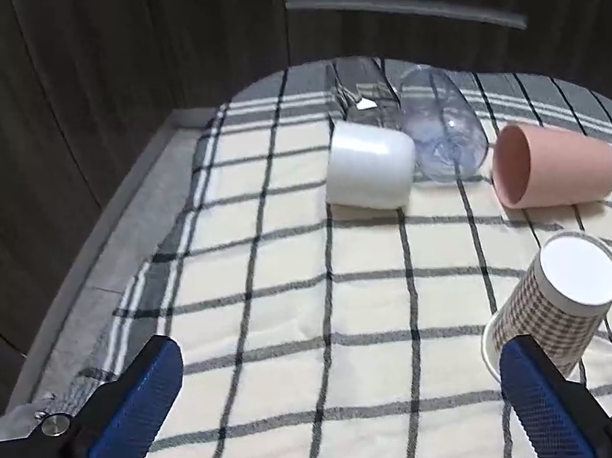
The range from the camera to the white cup at (370, 167) is 31 cm.
The breadth of the white cup at (370, 167) is about 6 cm.
Measured point to point, the pink cup at (539, 164) and the houndstooth paper cup at (557, 304) are 15 cm apart.
Measured from the camera, the pink cup at (539, 164) is 30 cm away.
